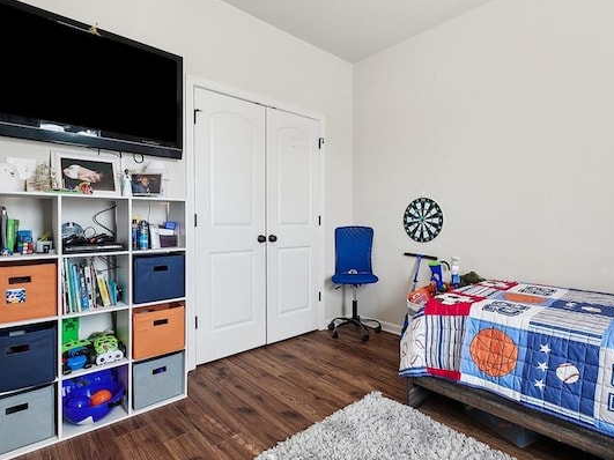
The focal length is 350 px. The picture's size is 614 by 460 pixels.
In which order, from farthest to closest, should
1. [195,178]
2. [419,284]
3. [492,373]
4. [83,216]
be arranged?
1. [419,284]
2. [195,178]
3. [83,216]
4. [492,373]

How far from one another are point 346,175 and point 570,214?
2.20 m

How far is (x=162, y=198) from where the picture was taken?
2.27 m

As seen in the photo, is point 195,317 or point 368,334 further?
point 368,334

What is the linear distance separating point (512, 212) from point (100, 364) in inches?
118

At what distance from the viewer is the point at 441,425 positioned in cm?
188

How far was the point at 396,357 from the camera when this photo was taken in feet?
9.60

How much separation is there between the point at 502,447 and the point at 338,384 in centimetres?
107

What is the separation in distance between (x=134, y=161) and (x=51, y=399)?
146cm

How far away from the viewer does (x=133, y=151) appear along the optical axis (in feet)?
7.94

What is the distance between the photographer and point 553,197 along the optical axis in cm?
243

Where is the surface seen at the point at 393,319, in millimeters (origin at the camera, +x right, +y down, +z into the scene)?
(905, 926, 3565)

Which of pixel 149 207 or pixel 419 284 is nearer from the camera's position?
pixel 149 207

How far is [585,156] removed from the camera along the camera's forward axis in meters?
2.27

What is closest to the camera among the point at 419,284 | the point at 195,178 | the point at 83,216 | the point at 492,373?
the point at 492,373

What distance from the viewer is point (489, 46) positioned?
9.04 ft

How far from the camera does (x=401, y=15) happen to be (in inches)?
117

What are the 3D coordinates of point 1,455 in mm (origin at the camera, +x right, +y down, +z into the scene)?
(-1441, 1072, 1783)

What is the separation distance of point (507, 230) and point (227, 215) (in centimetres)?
229

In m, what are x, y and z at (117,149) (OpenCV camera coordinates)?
(-1.21, -0.52, 2.34)

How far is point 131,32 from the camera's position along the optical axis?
2.45 meters

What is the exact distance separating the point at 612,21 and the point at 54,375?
12.8 ft
